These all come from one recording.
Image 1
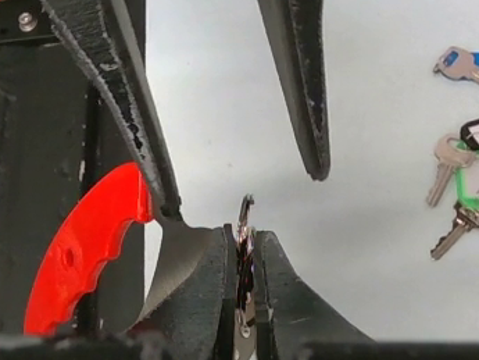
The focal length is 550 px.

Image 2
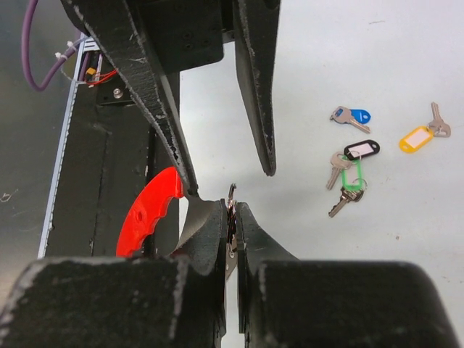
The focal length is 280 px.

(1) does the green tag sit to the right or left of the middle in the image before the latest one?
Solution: Right
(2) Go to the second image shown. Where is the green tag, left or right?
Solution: Right
